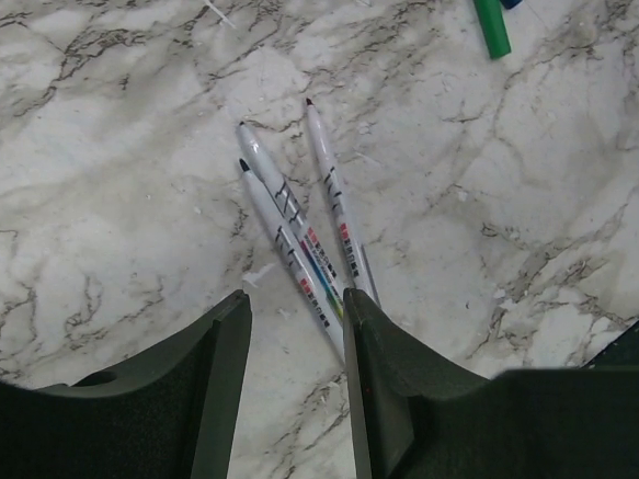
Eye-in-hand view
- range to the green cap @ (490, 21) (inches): 9.7
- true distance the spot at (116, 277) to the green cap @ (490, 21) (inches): 9.6
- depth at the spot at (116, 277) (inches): 8.0
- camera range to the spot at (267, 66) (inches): 8.6
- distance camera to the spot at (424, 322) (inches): 10.0
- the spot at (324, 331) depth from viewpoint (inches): 9.3
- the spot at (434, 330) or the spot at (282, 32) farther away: spot at (434, 330)
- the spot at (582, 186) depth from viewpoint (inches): 11.2
